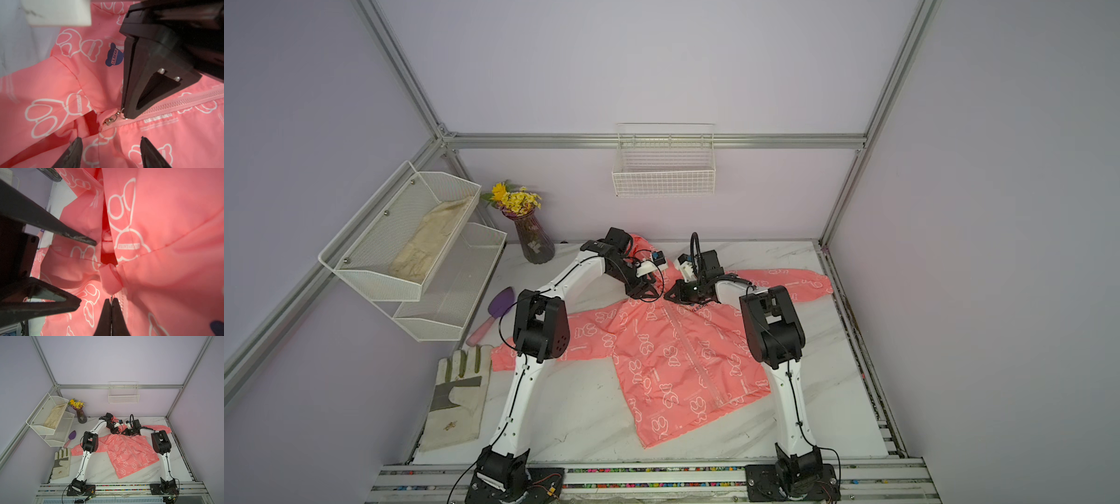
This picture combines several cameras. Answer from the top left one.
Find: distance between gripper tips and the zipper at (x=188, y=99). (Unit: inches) approximately 5 inches
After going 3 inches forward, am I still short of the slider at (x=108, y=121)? no
